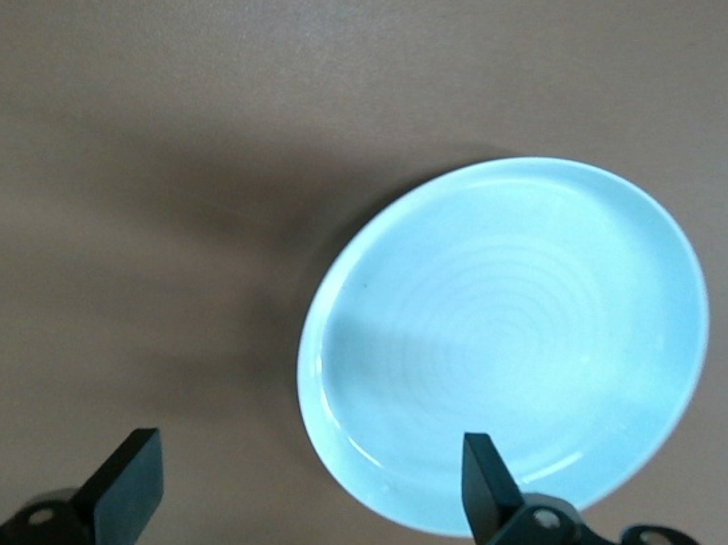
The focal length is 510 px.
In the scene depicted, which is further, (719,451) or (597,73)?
(719,451)

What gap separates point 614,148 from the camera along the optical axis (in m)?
0.22

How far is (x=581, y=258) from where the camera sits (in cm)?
23.1

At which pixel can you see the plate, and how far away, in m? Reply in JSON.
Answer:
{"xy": [508, 335], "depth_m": 0.240}

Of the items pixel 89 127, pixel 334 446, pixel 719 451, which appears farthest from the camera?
pixel 719 451

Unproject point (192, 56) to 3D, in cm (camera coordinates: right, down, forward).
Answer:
(-6.4, -8.1, 18.7)

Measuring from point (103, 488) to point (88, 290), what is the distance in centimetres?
11.7

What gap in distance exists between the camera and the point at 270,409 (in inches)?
9.42

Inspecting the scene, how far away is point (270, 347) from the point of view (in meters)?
0.23

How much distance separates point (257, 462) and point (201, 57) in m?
0.18

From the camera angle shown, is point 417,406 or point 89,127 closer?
point 89,127

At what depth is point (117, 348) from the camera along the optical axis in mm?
220

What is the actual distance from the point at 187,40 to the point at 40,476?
0.21 m

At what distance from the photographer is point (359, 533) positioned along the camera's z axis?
0.27m

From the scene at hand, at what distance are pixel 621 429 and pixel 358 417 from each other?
132mm

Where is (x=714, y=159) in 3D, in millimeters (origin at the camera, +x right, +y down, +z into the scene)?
(155, -50, 228)

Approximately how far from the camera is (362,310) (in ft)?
0.74

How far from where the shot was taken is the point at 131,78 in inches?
7.35
